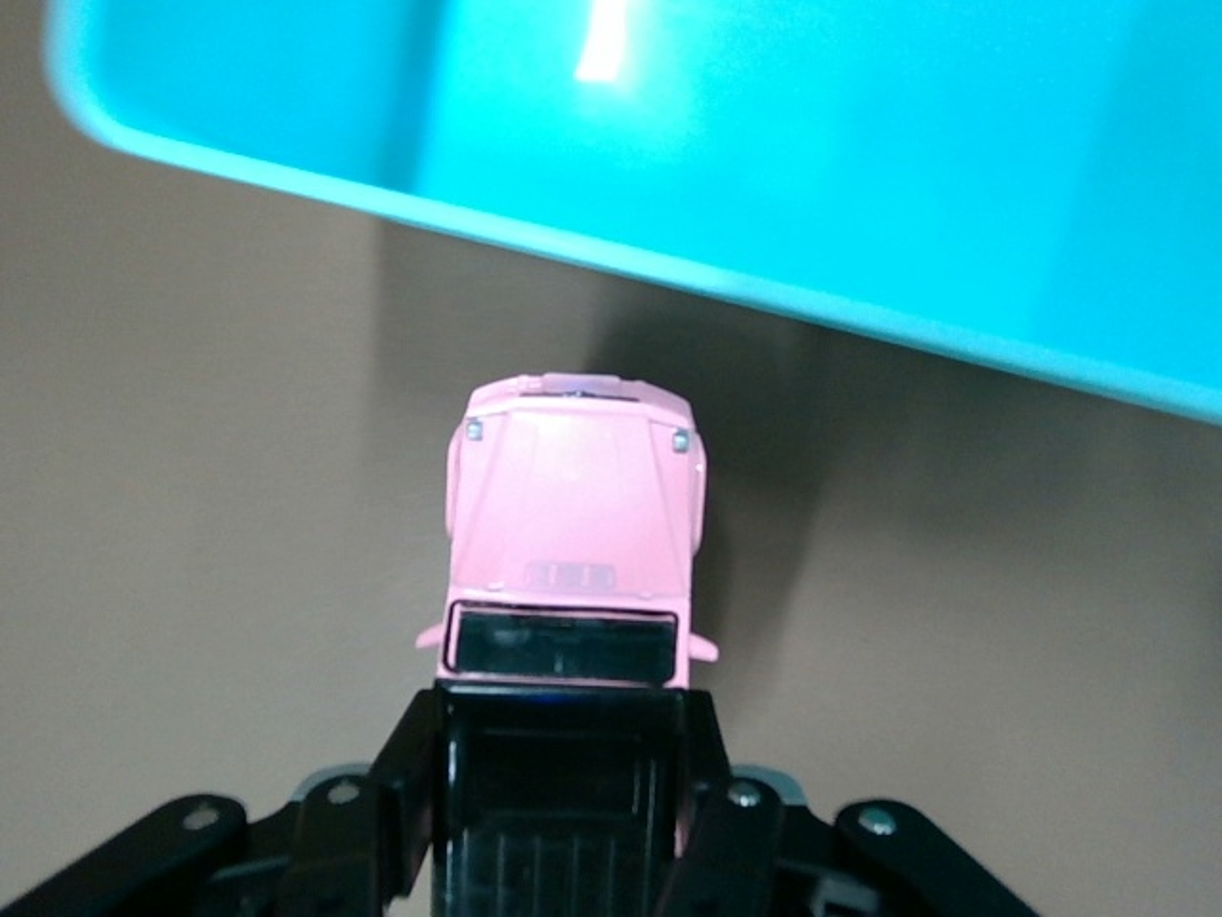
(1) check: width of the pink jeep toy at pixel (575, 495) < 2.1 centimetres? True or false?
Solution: False.
